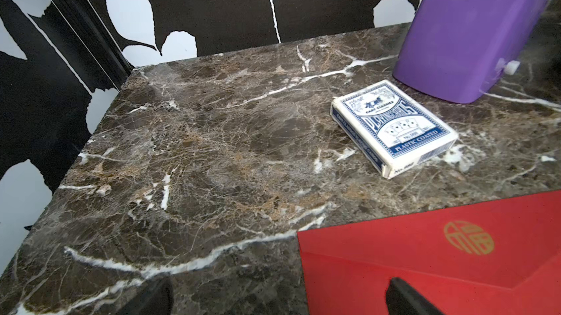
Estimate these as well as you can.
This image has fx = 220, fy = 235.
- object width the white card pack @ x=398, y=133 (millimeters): 90
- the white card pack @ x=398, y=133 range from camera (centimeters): 19.1
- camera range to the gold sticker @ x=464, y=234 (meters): 0.155
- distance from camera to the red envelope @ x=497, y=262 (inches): 5.6
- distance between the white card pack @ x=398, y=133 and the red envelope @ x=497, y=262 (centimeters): 10.3
